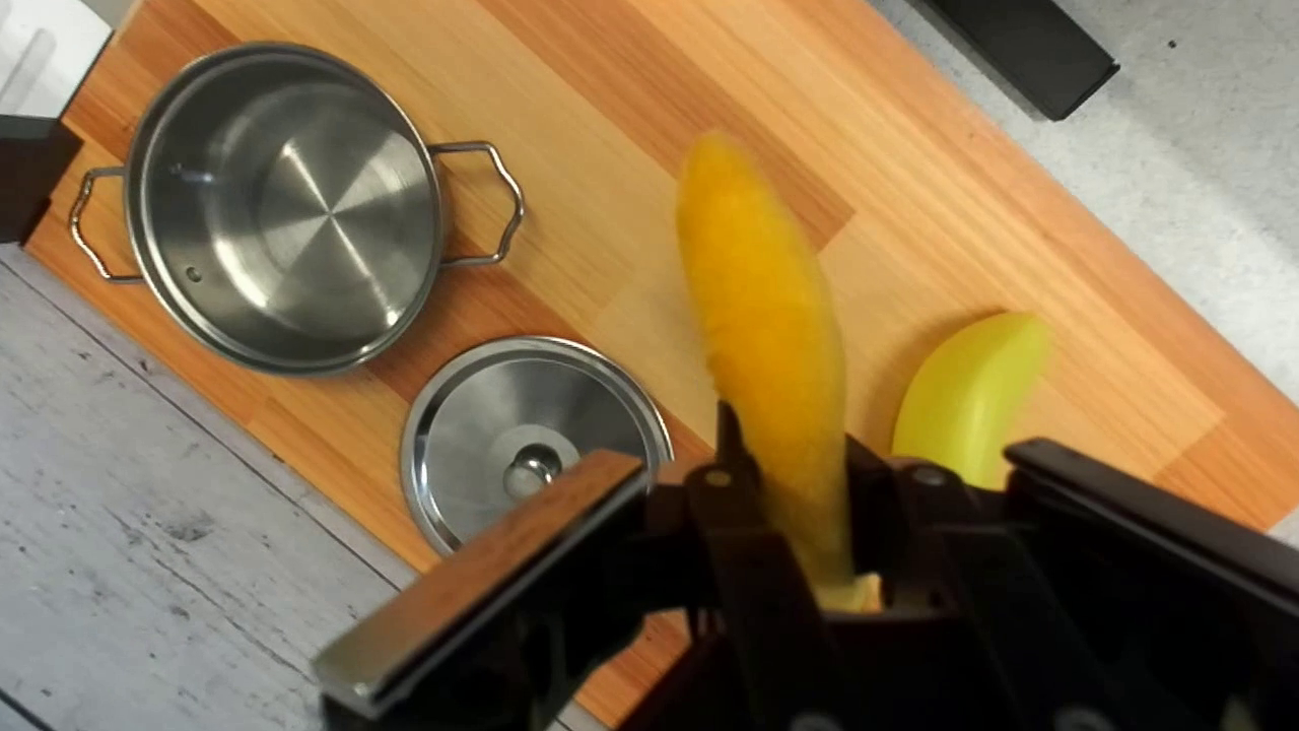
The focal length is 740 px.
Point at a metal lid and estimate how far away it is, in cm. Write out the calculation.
Location: (530, 402)
Edge pixels: (401, 474), (633, 381)
Size in pixels = √((633 − 401)² + (474 − 381)²) = 250 px
Actual size ≈ 9.2 cm
Distance = focal length × actual size ÷ size in pixels = 740 × 9.2 ÷ 250 = 27.2 cm
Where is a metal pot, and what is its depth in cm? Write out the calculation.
Location: (286, 201)
Edge pixels: (218, 353), (371, 80)
Size in pixels = √((371 − 218)² + (353 − 80)²) = 313 px
Actual size ≈ 10.2 cm
Distance = focal length × actual size ÷ size in pixels = 740 × 10.2 ÷ 313 = 24.1 cm
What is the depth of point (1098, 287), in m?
0.24
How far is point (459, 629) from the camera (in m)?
0.09
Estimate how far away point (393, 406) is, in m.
0.27
